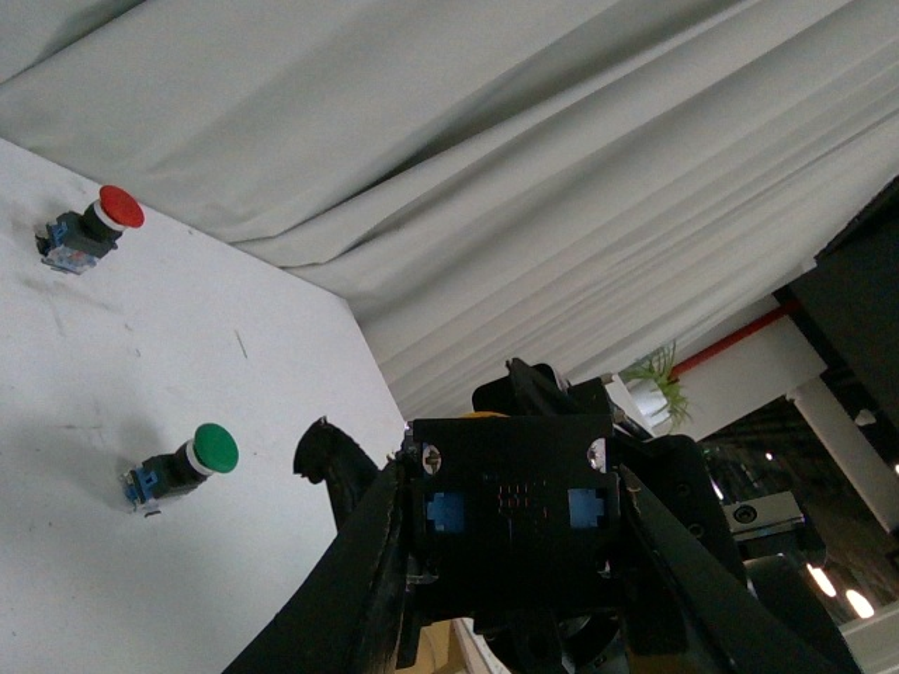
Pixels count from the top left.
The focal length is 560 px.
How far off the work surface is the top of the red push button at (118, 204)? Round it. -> About 7 cm
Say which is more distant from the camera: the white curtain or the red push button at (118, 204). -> The white curtain
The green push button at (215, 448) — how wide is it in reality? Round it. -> About 3 cm
